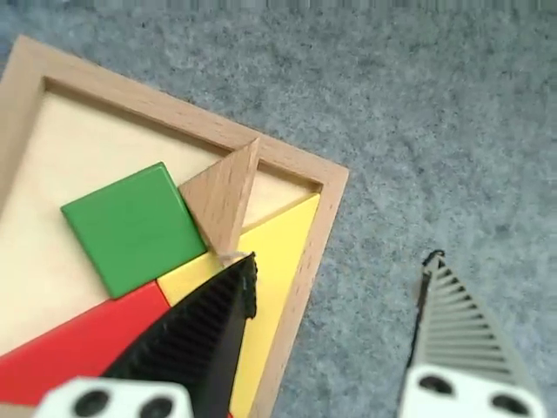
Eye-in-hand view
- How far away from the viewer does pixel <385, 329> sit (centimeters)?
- 17.9 centimeters
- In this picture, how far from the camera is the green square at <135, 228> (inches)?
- 5.2 inches
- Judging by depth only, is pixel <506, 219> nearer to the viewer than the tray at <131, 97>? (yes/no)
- no
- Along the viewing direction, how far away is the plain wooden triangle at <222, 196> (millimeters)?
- 131 millimeters
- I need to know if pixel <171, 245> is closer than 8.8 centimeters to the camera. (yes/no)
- no
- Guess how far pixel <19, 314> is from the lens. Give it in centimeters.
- 12.9 centimeters
